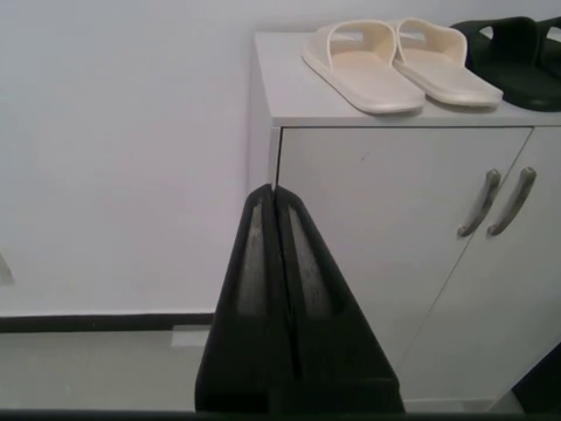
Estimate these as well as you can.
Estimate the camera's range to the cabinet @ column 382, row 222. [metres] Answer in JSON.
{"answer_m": 0.469}

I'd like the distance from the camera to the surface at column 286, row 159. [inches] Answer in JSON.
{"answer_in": 15.1}

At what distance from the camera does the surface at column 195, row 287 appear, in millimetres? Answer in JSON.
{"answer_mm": 950}

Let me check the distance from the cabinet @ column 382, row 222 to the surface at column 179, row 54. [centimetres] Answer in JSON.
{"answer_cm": 40.9}

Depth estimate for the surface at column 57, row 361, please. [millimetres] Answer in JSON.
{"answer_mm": 928}

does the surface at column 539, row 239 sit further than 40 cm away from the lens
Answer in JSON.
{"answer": true}

